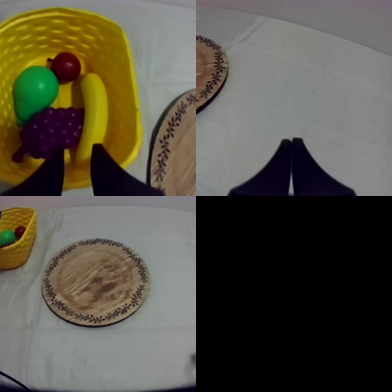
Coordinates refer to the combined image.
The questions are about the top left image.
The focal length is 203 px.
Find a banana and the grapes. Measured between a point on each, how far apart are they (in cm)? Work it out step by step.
Banana: pixel (92, 117), depth ≈ 27.7 cm
Grapes: pixel (54, 130), depth ≈ 26.3 cm
Offset across the image ≈ 5.4 cm
Depth offset = 27.7 - 26.3 = 1.4 cm
Straight-line distance = sqrt(offset across the image^2 + depth offset^2) = sqrt(5.4^2 + 1.4^2) = 5.6 cm
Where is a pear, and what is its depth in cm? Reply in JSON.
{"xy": [34, 92], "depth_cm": 29.1}
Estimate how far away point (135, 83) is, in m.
0.25
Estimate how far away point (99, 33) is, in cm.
30.3
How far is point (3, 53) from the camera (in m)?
0.29
